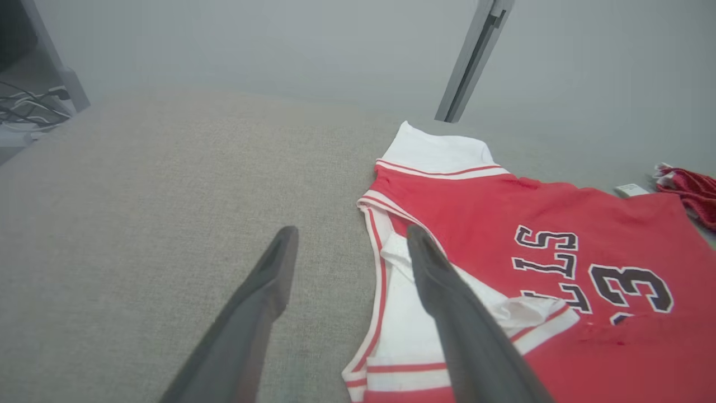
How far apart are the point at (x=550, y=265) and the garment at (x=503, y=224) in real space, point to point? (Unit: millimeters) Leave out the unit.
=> 51
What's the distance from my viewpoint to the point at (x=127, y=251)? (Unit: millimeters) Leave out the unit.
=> 194
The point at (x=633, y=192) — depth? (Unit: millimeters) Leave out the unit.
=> 351
